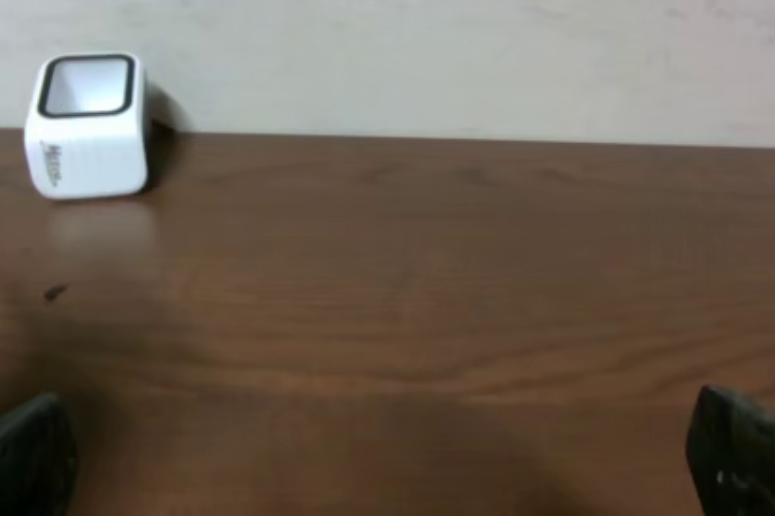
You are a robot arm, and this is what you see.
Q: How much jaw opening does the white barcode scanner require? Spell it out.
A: ninety millimetres
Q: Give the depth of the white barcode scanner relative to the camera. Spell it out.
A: four hundred seventy-six millimetres
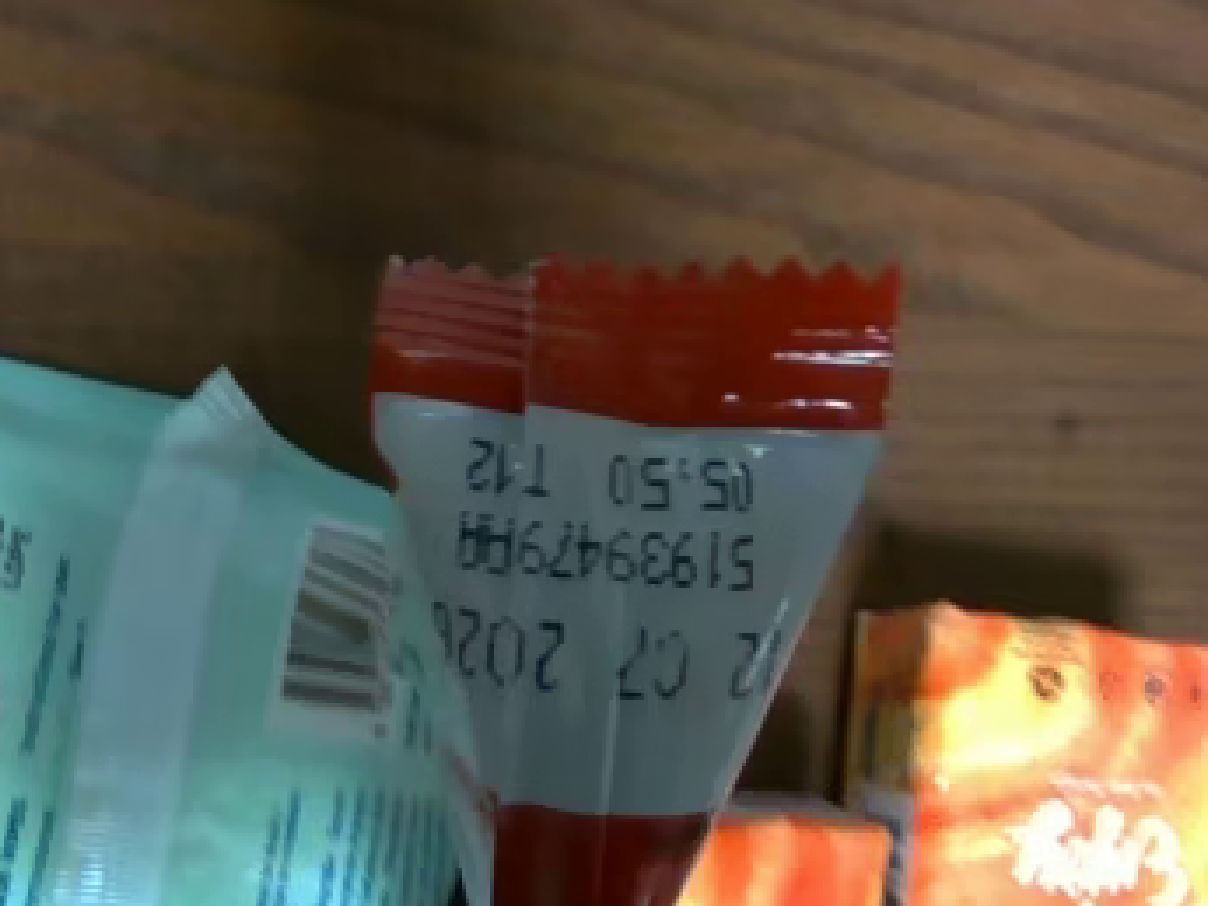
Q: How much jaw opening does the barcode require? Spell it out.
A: eleven millimetres
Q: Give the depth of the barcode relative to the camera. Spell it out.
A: one hundred thirty-nine millimetres
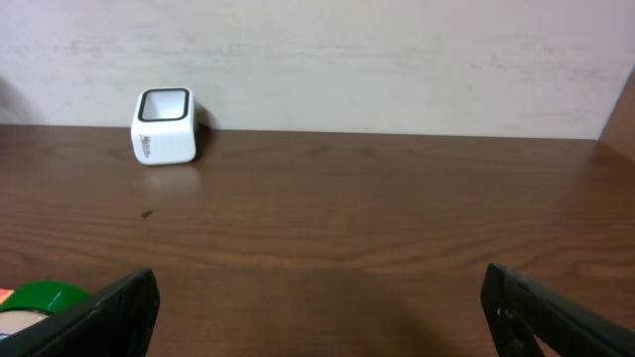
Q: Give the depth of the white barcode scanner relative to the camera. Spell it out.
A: four hundred seventy-six millimetres
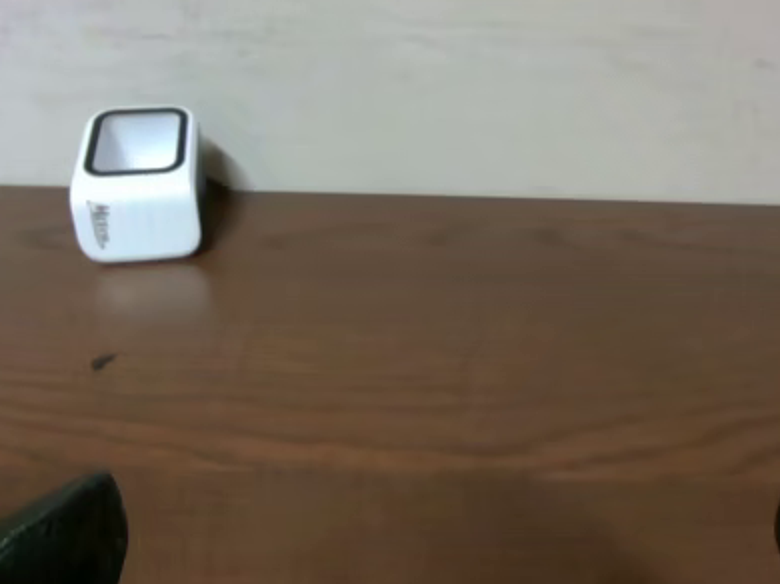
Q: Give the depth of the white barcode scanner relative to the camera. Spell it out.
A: four hundred sixty-six millimetres
